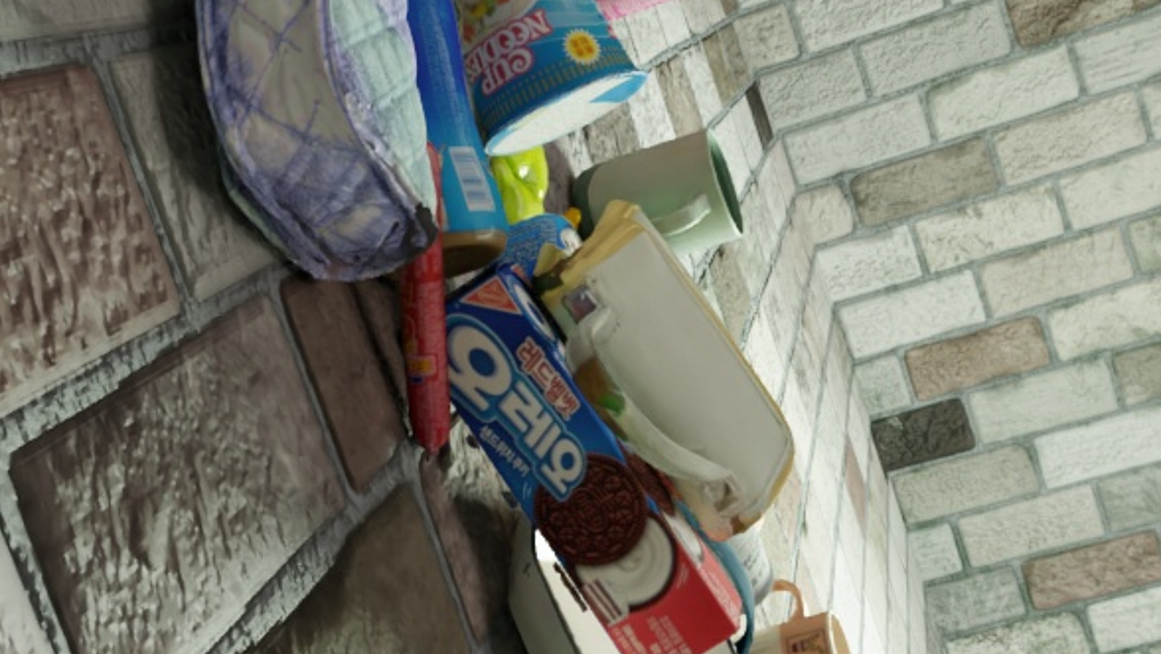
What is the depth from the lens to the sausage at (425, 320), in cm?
80.0
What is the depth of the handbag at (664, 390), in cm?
88.0
